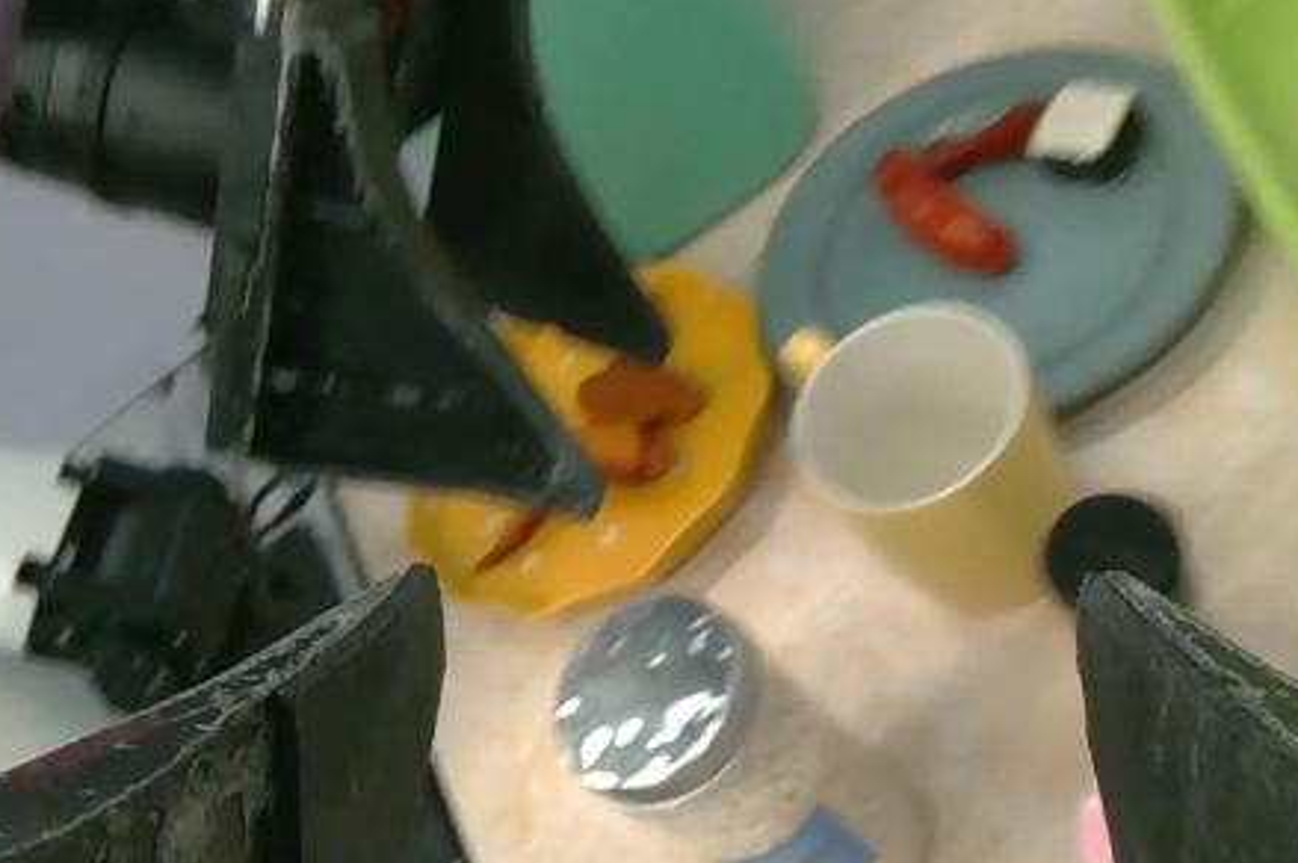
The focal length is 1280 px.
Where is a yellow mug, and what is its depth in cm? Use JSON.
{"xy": [926, 450], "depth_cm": 46.8}
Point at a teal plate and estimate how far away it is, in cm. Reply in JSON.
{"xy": [1101, 297], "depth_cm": 53.5}
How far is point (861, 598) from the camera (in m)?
0.512
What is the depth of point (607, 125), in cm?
61.2
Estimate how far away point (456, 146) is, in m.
0.358
